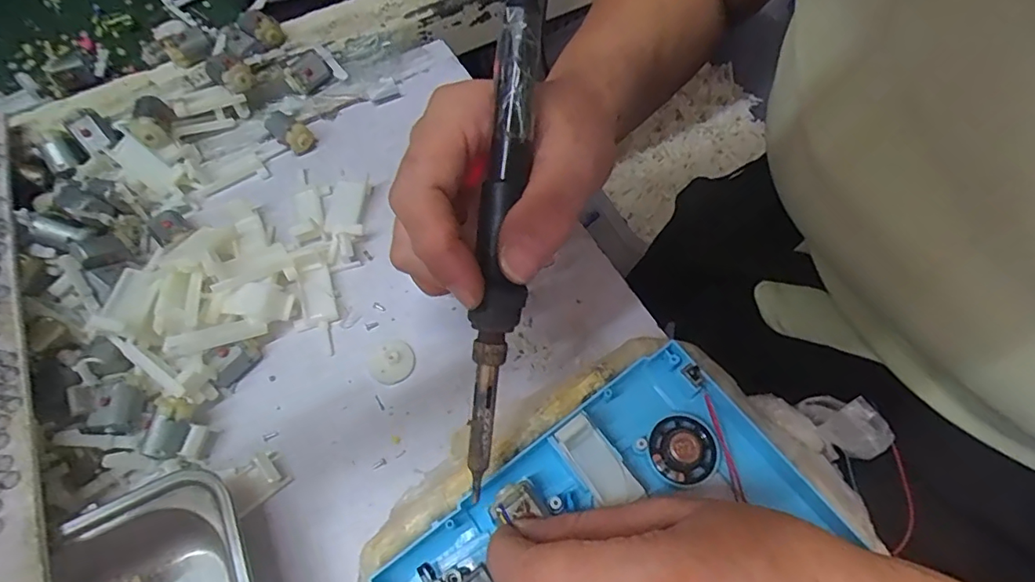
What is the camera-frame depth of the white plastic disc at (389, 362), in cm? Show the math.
Opposite edges: (368, 362), (415, 362)
Real span parallel to the image plane ~ 2.5 cm
Span in pixels = 415 - 368 = 47 px
Focal length ~ 540 px
Distance = focal length * real span / span in pixels = 540 * 2.5 / 47 = 28.7 cm
